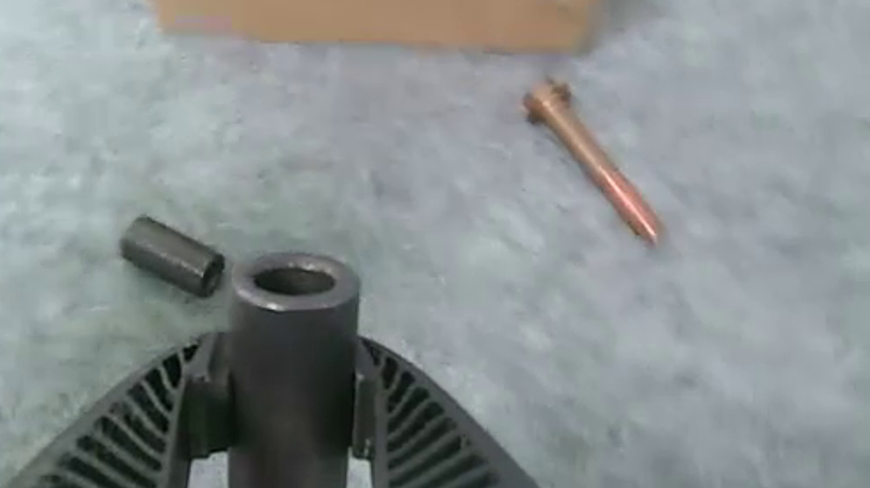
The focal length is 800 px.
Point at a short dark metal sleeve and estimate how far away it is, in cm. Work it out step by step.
Pixel: (290, 340)
Opposite edges: (230, 383), (351, 390)
Size in the image = √((351 - 230)² + (390 - 383)²) = 121 px
Actual size ≈ 1.9 cm
Distance from the camera = focal length · actual size / size in the image = 800 · 1.9 / 121 = 12.6 cm
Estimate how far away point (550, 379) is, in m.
0.267
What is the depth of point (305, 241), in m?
0.299
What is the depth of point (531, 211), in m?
0.302
